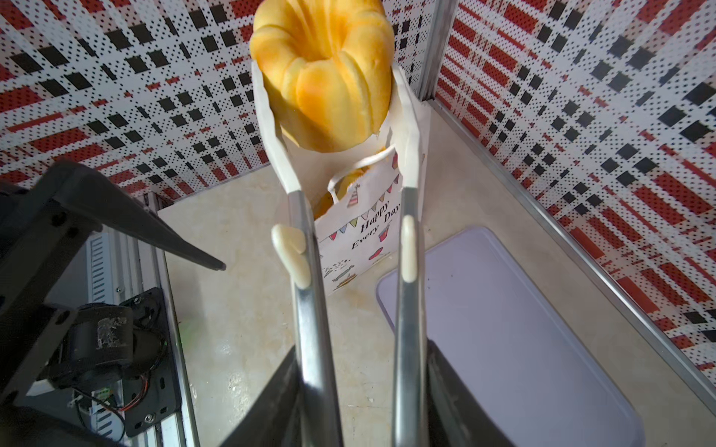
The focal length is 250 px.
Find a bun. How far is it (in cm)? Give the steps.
Pixel: (321, 77)
Edges: (263, 76), (392, 76)
Size in the image = 392 - 263 = 129 px
Physical size ≈ 6.8 cm
Depth = focal length × physical size / size in the image = 250 × 6.8 / 129 = 13.2 cm
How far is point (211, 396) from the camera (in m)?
0.390
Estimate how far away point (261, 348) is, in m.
0.421
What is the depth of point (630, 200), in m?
0.433
